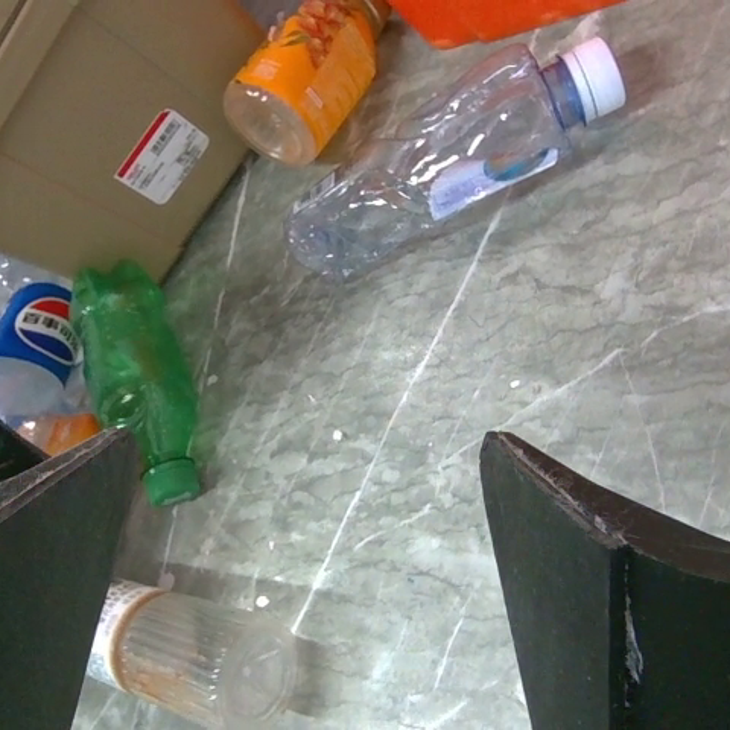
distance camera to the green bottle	39 centimeters
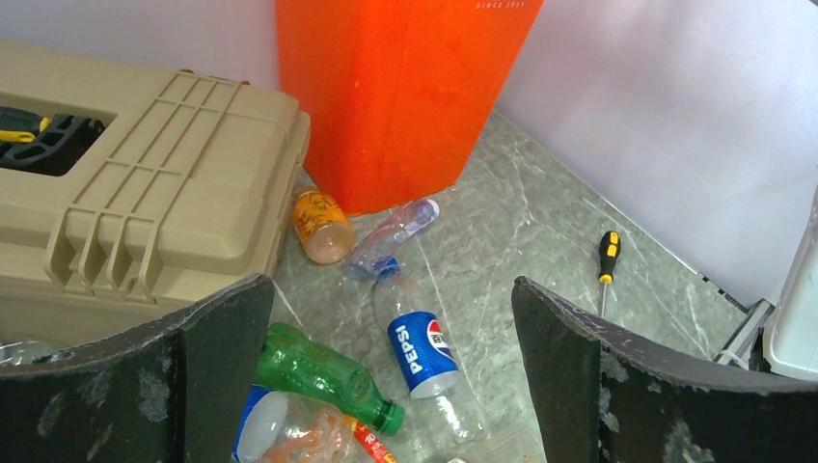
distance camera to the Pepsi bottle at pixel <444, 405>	45 centimeters
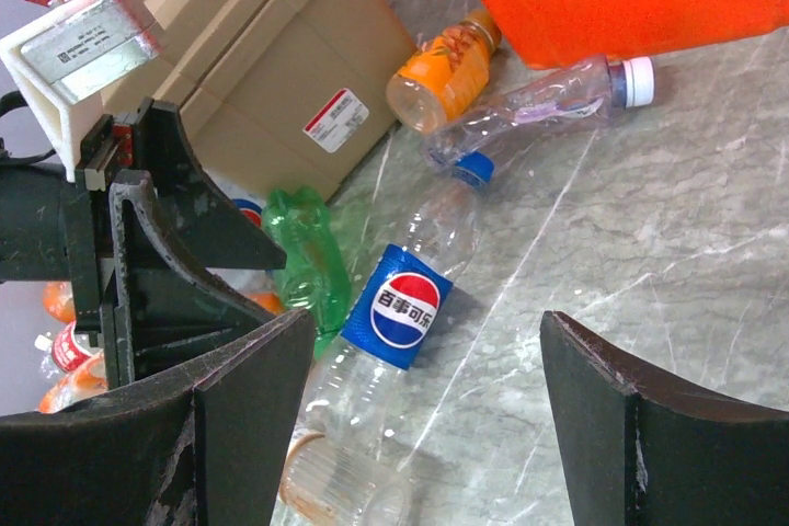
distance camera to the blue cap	37 centimeters
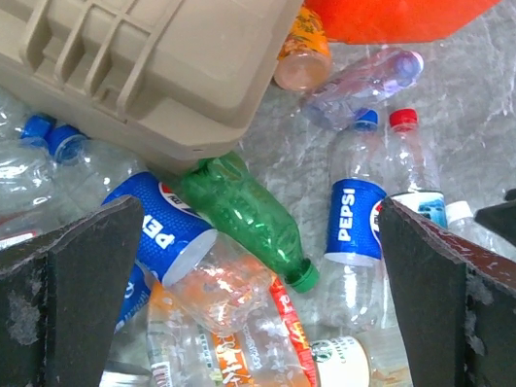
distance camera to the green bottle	37 centimeters
